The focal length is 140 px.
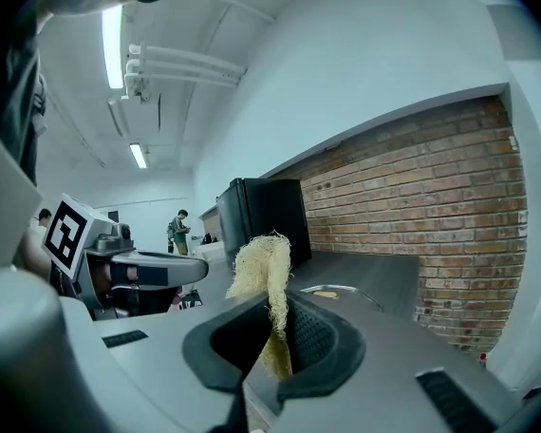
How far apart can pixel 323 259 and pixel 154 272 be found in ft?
2.71

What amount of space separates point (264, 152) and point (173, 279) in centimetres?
118.4

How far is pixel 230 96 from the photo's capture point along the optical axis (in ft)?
5.33

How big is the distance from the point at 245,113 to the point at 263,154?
0.63m

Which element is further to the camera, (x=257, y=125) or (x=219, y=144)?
(x=219, y=144)

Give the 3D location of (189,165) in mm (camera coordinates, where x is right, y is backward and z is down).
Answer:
(-2479, -3954, -1544)

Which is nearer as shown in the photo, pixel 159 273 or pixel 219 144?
pixel 159 273

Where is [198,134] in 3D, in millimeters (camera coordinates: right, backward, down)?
(-1583, -2741, -1794)

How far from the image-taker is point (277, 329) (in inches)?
3.64

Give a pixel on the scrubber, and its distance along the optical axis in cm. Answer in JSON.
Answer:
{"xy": [261, 263], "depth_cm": 11.8}

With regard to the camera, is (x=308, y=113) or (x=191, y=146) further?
(x=191, y=146)

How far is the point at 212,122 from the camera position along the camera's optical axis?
7.606ft

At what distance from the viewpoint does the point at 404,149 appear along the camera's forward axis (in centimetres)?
48.9

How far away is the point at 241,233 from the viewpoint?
2.032 feet

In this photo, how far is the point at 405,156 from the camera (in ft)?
1.61

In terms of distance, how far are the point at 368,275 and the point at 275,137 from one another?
1.06 metres

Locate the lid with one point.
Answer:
(334,290)

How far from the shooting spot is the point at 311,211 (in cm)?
101.5

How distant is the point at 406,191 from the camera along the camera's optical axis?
20.33 inches
